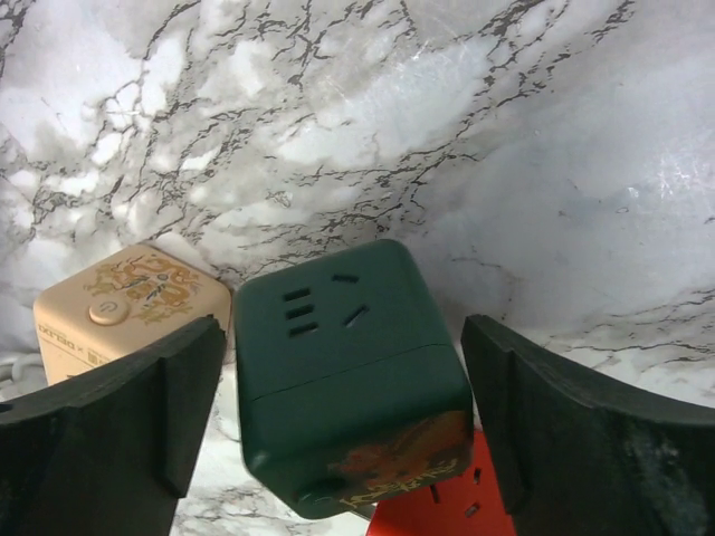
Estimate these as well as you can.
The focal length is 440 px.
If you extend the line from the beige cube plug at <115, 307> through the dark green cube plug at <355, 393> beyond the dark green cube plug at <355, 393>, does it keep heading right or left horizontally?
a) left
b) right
b)
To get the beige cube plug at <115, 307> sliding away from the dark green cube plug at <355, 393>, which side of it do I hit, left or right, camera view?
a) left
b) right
b)
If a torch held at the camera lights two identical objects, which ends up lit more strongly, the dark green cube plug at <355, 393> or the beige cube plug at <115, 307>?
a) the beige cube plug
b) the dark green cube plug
b)
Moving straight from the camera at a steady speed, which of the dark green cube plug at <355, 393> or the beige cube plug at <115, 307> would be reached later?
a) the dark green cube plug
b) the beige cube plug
b)
